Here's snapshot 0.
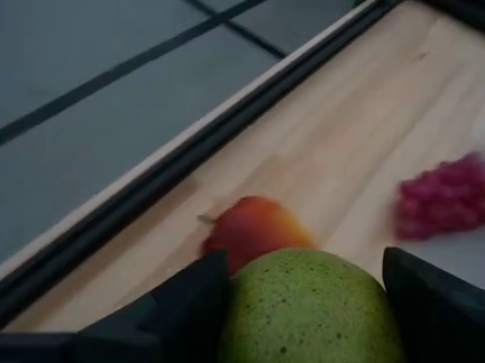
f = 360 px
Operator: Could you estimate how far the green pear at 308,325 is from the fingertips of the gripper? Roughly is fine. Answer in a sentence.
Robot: That's about 3cm.
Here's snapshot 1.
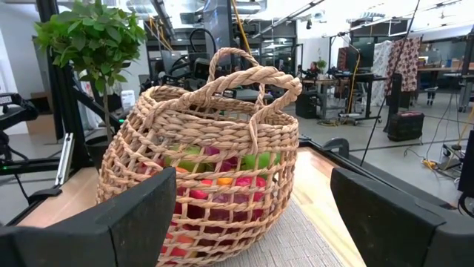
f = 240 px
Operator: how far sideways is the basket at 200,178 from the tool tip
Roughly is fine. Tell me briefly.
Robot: 5cm left or so.
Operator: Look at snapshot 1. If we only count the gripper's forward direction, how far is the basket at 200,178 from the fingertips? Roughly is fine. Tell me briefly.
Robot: 14cm.
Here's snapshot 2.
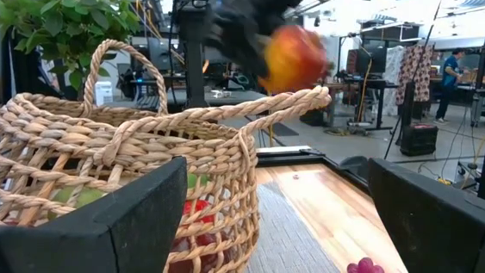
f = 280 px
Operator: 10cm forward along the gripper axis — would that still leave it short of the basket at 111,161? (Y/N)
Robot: N
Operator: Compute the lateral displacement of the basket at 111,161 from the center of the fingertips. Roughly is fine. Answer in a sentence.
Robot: It comes to 11cm left.
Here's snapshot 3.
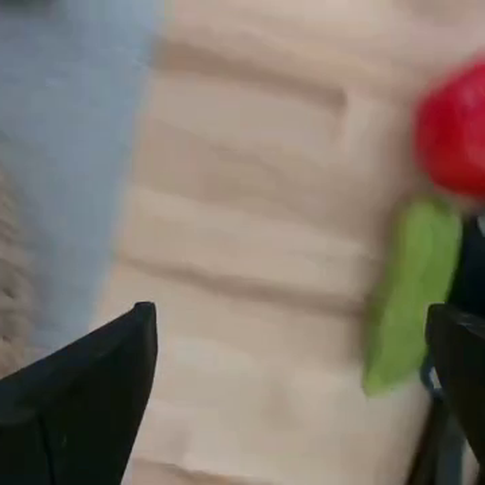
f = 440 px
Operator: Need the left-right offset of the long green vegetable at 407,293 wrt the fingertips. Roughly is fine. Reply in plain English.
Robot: 8cm right to line up with the long green vegetable at 407,293.
